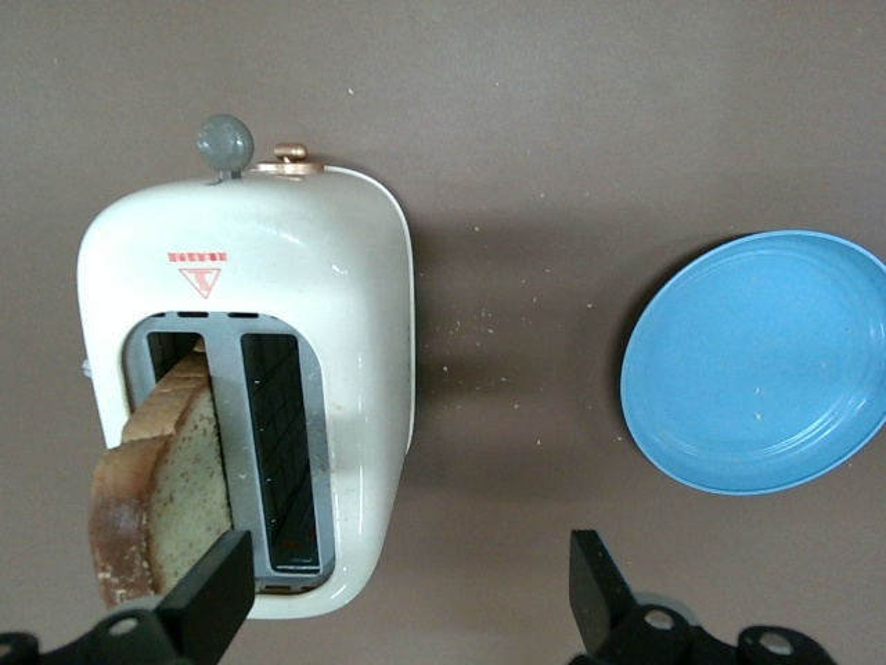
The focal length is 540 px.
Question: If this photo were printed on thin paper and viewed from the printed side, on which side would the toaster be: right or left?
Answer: Left

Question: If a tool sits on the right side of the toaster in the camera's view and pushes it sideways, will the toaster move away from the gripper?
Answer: Yes

